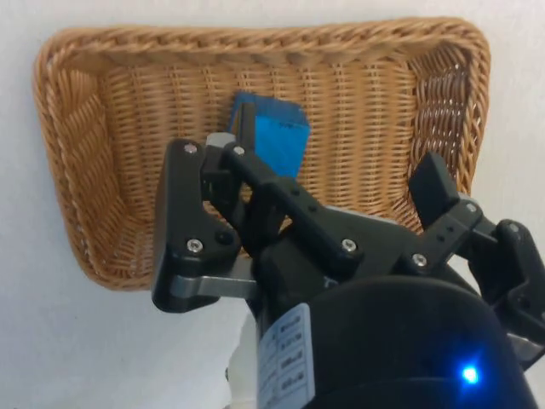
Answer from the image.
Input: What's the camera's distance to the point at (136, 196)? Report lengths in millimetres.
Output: 418
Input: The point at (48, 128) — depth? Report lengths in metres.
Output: 0.330
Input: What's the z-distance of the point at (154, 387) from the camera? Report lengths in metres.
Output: 0.551
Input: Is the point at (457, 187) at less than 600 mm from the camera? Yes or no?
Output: Yes
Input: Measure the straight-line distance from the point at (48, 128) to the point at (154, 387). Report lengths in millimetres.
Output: 324
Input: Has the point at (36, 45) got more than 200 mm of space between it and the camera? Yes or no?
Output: Yes
